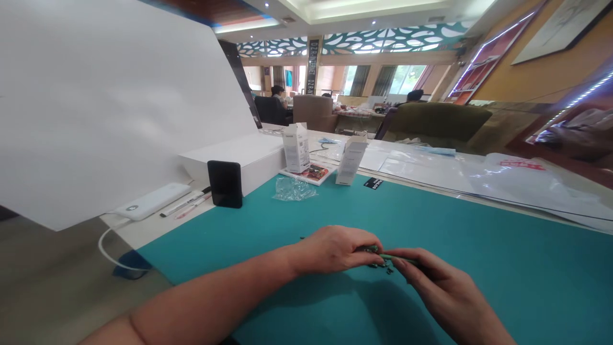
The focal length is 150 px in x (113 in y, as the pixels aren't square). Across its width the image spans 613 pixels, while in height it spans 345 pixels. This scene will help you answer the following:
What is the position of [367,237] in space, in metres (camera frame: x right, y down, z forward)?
(0.086, 0.119, 0.208)

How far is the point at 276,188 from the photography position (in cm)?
48.2

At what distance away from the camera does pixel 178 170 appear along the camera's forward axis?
510mm

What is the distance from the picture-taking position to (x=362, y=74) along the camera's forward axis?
5.62 meters

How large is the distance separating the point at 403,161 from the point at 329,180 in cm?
49.0

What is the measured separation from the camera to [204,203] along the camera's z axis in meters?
0.43

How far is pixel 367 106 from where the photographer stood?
359.6cm

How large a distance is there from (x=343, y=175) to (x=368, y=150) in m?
0.53

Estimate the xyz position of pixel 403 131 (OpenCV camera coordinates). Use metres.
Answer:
(1.059, -0.599, 1.621)

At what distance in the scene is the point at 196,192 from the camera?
46.6 centimetres

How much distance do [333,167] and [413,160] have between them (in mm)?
489

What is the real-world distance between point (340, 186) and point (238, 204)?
0.34m

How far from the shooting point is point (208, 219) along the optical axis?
1.237ft

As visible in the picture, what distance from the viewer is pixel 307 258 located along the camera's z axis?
0.624 feet

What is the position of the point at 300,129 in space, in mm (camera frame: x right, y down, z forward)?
(-15, -193, 501)

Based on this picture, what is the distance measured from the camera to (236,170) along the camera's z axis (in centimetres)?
37.3

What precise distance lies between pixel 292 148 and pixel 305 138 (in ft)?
0.23

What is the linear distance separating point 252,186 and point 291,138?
26.6 cm
